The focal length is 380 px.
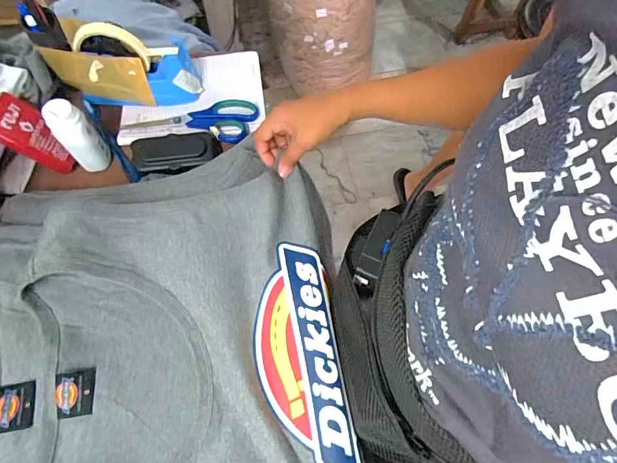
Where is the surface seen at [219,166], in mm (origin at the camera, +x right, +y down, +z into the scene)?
(-109, -79, 473)

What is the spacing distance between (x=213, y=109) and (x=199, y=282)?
27.3 centimetres

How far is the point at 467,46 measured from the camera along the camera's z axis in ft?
5.81

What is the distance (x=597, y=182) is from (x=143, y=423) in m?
0.39

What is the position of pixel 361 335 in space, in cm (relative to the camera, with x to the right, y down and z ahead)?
(5.4, 10.6, 39.2)

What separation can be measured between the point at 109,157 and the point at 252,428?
388 millimetres

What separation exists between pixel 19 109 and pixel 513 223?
548mm

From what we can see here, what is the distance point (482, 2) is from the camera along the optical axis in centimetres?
163.6

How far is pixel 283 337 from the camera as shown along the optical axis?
39.5 cm

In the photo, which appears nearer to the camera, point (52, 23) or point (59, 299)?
point (59, 299)

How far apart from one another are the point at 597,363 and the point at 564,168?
8.2cm

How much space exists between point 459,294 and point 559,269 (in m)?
0.10

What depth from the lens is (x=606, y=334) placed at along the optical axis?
15.2 centimetres

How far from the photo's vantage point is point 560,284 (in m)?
0.17

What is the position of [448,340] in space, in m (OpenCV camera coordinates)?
(0.098, 0.077, 0.269)

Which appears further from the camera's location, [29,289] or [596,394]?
[29,289]

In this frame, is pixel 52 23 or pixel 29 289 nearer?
pixel 29 289

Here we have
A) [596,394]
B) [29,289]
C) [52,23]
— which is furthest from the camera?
[52,23]

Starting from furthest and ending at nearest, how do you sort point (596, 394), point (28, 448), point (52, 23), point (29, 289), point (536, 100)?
point (52, 23)
point (29, 289)
point (28, 448)
point (536, 100)
point (596, 394)

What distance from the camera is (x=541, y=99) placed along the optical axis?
186 millimetres

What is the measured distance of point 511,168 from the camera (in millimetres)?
192

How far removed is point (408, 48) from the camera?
1.77 metres

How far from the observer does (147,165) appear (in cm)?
50.3
